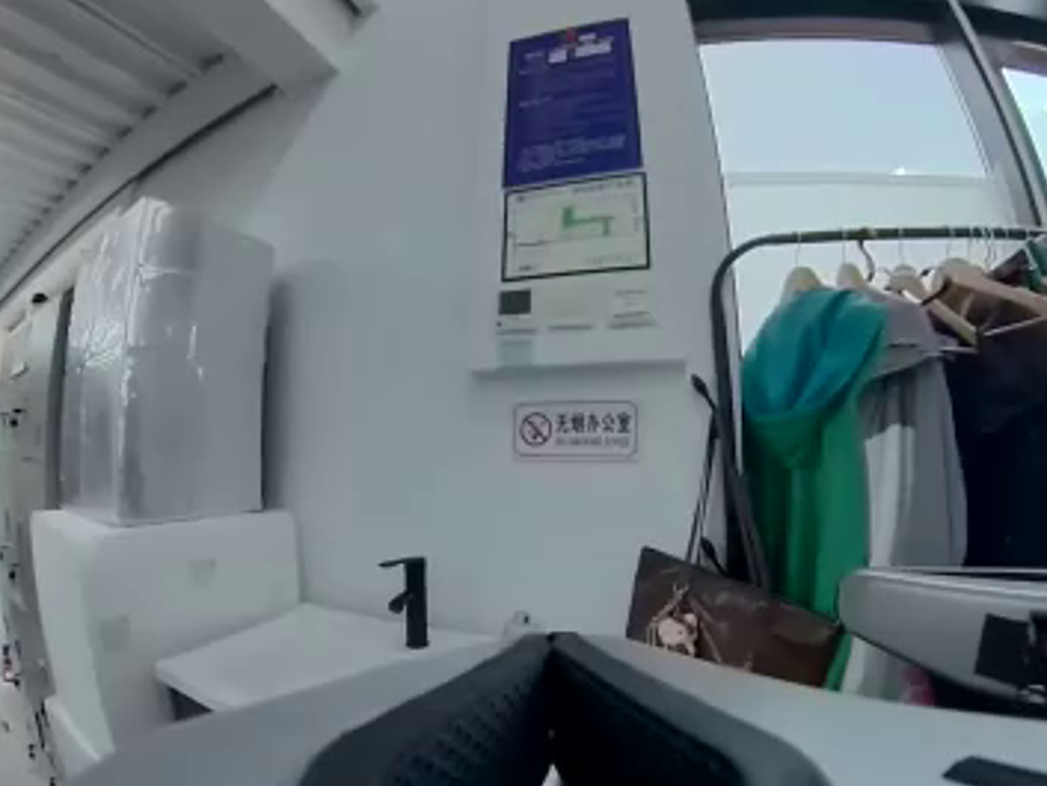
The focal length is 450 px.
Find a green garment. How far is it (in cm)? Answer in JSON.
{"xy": [811, 360], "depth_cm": 62.8}
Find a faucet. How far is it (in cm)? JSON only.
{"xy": [413, 603], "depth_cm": 80.9}
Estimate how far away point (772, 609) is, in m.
0.575
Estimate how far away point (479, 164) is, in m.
0.928
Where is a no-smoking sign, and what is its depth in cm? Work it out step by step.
Pixel: (547, 428)
Edge pixels: (514, 430), (636, 430)
Size in pixels = 636 − 514 = 122 px
Actual size ≈ 24.0 cm
Depth = focal length × actual size / size in pixels = 450 × 24.0 / 122 = 88.5 cm
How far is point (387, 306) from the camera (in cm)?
101.1
